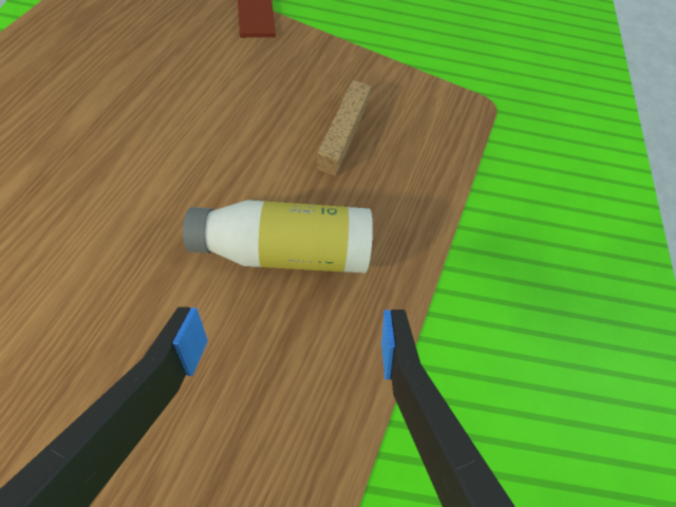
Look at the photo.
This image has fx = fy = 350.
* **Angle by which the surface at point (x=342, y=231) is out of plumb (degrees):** 78
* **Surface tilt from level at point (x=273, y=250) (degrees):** 52
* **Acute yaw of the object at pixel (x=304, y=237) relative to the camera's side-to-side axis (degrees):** 2
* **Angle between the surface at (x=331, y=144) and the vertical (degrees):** 90
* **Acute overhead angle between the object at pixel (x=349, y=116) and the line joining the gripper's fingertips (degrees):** 71
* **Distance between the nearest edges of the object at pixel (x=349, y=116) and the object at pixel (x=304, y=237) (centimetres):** 4.3
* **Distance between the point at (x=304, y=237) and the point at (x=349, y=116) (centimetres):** 12.3
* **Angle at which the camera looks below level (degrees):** 68
